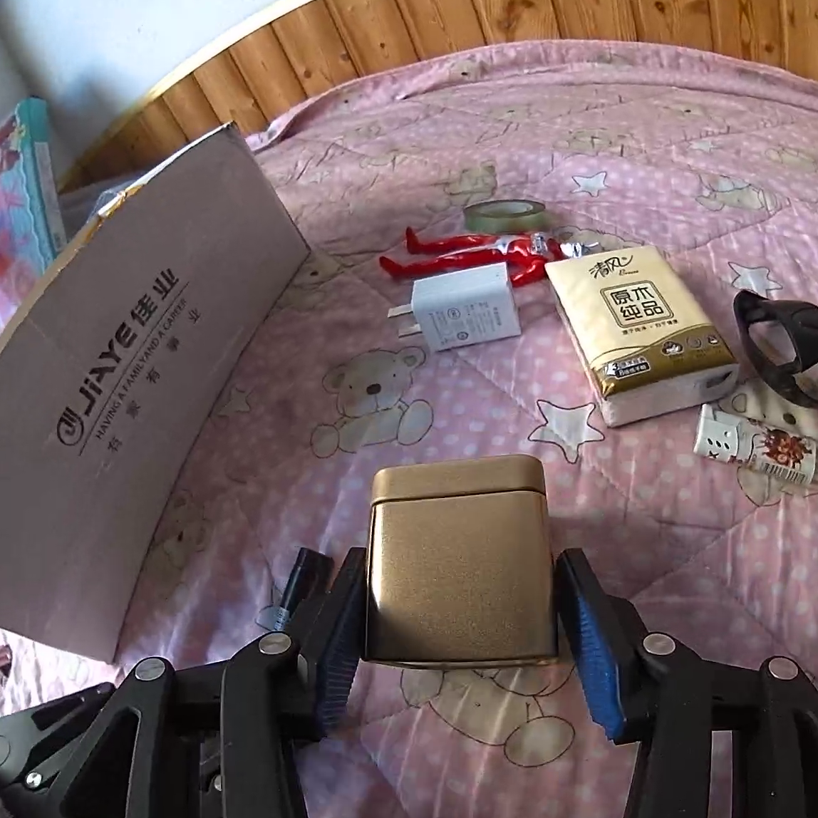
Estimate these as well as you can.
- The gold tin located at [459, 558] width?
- 4.5cm
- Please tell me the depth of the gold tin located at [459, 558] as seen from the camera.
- 10.2cm
